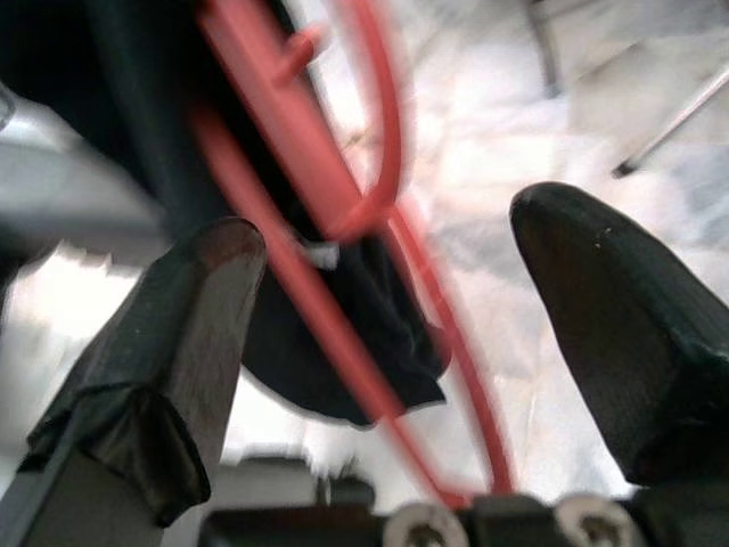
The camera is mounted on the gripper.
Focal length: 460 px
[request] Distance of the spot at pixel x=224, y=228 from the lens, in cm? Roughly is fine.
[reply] 9 centimetres.
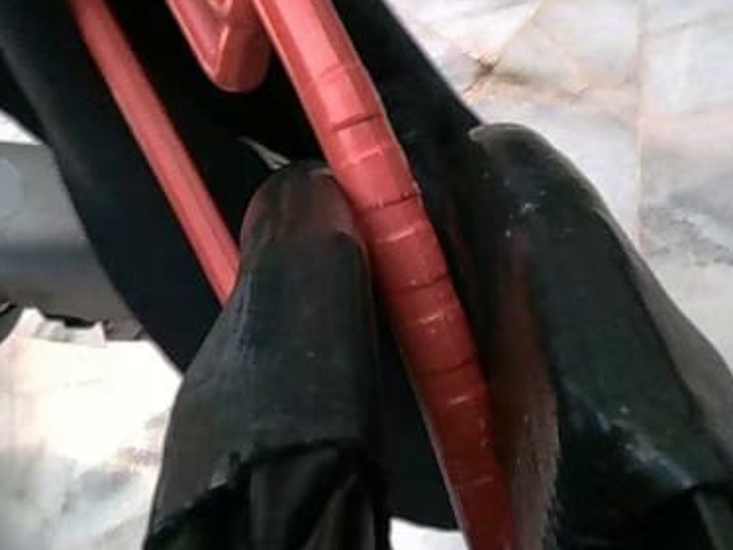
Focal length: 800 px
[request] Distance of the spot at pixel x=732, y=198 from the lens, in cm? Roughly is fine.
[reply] 89 centimetres.
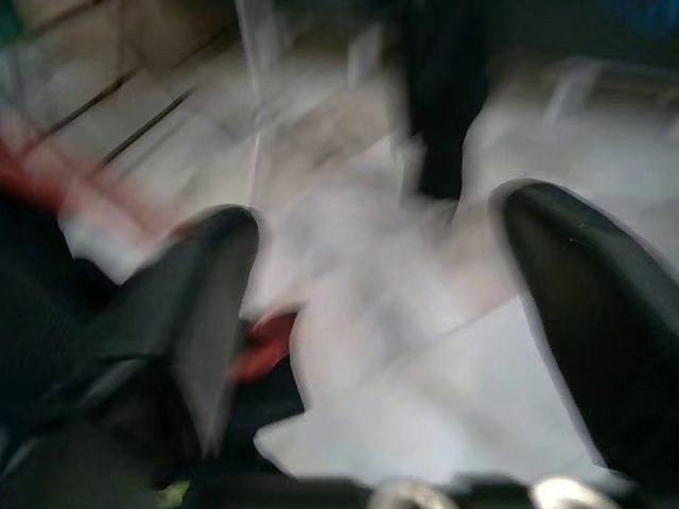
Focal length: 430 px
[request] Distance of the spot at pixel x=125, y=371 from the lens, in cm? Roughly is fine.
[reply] 6 centimetres.
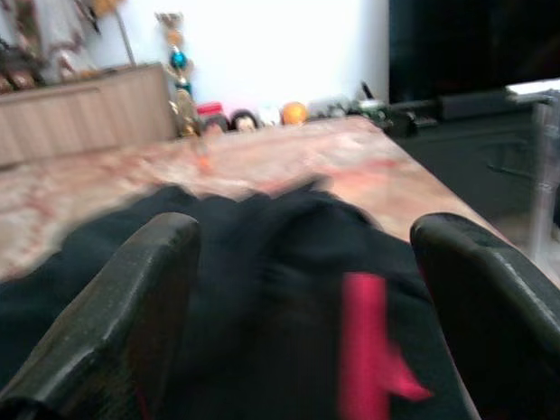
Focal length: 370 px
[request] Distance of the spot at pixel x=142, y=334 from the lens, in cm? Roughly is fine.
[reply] 6 centimetres.
